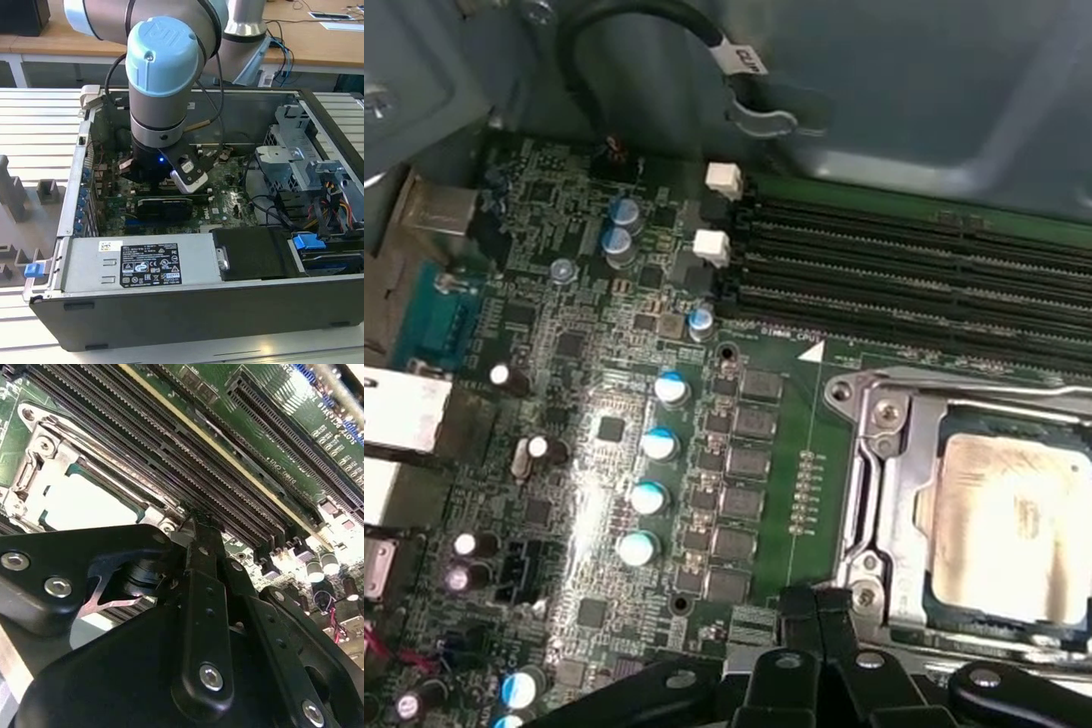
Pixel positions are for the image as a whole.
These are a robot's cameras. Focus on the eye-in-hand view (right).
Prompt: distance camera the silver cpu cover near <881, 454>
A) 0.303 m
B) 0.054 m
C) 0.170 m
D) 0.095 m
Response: C) 0.170 m

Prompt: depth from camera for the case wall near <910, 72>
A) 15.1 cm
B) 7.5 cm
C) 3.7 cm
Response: A) 15.1 cm

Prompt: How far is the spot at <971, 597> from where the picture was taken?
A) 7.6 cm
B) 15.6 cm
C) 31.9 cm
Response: B) 15.6 cm

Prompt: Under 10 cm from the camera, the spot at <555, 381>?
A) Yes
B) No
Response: B) No

